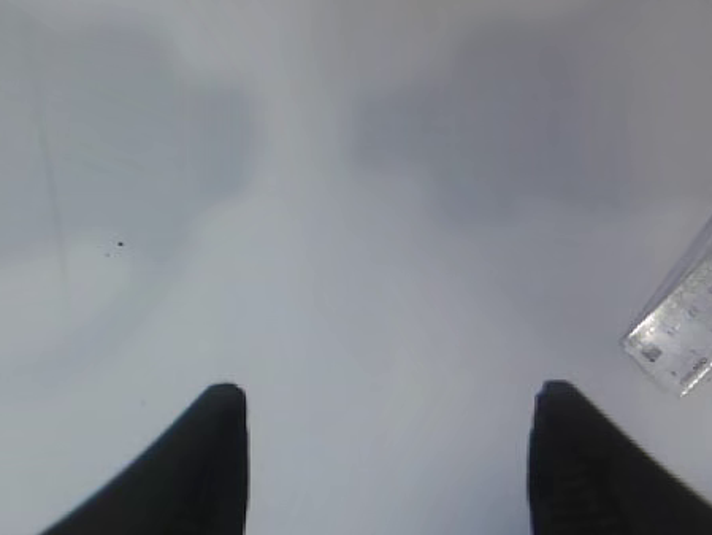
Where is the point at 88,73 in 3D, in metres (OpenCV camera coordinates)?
(-0.076, -0.055, 0.224)

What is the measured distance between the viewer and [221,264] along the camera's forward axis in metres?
0.238

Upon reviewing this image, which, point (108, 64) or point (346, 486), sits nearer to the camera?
point (108, 64)

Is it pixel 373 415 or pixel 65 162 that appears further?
pixel 373 415

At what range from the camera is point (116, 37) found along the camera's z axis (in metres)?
0.224

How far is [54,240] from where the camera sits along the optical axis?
0.228 metres

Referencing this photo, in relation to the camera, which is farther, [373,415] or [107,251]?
[373,415]

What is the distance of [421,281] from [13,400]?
12.6 centimetres

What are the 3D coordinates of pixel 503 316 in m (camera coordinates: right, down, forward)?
(0.049, 0.016, 0.258)

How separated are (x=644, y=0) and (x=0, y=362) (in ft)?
0.755

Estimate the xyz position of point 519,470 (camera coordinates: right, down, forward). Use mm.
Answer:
(55, 68, 266)

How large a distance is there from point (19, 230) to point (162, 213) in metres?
0.039

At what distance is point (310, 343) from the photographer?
0.247 m

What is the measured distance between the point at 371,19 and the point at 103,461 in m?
0.156

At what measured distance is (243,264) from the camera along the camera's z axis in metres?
0.239

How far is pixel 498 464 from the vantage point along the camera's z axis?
0.264 m

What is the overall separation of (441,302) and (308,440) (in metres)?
0.061

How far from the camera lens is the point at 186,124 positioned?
0.757 ft

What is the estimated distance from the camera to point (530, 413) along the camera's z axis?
26.5 cm

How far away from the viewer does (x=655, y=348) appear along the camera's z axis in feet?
0.886

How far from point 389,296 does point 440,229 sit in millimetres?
27
